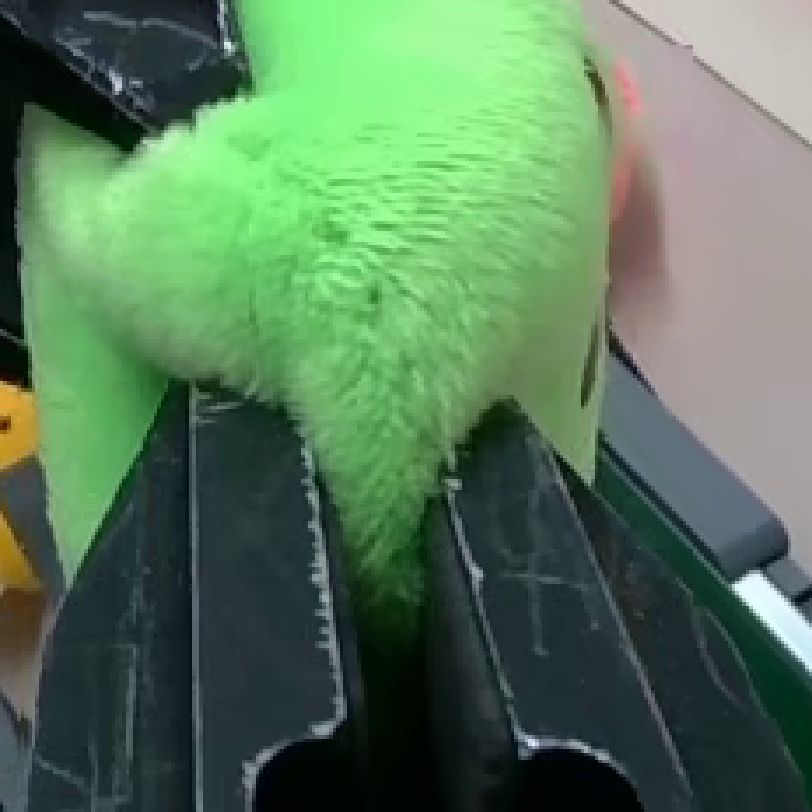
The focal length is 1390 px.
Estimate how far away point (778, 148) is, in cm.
37.0
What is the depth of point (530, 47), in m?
0.096
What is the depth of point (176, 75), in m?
0.091
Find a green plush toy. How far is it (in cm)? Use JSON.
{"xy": [365, 246], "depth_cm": 8.2}
